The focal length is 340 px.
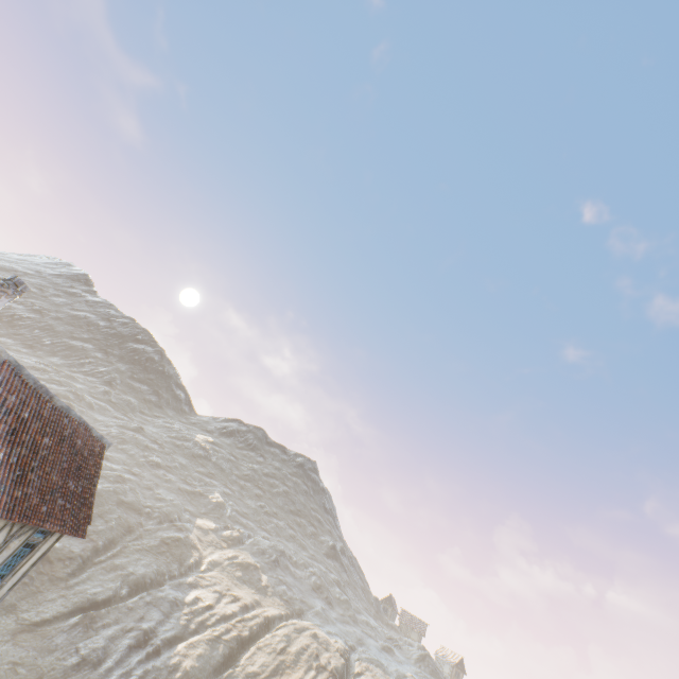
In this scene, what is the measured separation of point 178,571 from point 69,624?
14744 mm

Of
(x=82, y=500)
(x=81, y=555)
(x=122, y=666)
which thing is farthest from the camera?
(x=81, y=555)

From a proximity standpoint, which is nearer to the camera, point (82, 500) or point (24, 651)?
point (82, 500)

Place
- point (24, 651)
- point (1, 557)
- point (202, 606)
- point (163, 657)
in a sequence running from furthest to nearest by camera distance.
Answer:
point (202, 606) → point (163, 657) → point (24, 651) → point (1, 557)

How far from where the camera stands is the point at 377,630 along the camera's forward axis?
61531 mm

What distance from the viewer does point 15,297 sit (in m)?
11.5

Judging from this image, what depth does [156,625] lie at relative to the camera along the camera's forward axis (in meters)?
30.1

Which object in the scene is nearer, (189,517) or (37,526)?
(37,526)

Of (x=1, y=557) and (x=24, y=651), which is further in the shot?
(x=24, y=651)

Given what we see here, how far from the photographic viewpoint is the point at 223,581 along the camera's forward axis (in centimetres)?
4250

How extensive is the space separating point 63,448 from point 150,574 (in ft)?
107

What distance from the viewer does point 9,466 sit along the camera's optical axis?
9695 mm

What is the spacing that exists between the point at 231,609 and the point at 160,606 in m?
8.58

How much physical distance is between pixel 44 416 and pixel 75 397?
69.3 m

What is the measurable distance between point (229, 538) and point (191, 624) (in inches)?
893

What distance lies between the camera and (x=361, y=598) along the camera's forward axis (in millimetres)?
79438

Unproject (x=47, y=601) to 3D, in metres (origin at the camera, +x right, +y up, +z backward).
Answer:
(-23.11, -20.68, -26.84)

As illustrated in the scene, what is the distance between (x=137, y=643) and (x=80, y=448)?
25456 millimetres

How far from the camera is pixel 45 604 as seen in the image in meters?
26.5

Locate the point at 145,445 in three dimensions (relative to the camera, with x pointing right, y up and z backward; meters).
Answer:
(-38.07, -20.76, -66.75)

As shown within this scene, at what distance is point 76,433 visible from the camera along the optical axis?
13.3 metres

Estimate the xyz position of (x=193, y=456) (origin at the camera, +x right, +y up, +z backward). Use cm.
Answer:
(-3370, -2709, -7844)

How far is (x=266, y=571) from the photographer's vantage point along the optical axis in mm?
51531
